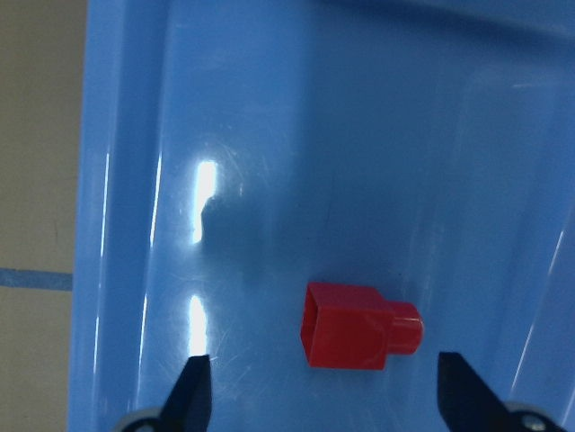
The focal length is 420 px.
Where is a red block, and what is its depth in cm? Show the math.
Position in the image: (352, 328)
Opposite edges: (302, 323), (423, 334)
Size in the image = sqrt((423 - 302)^2 + (334 - 323)^2) = 121 px
Physical size ≈ 6.5 cm
Distance = focal length * physical size / size in the image = 420 * 6.5 / 121 = 22.6 cm
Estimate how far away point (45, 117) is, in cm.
22.3
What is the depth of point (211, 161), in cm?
22.5
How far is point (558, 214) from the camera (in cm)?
24.1
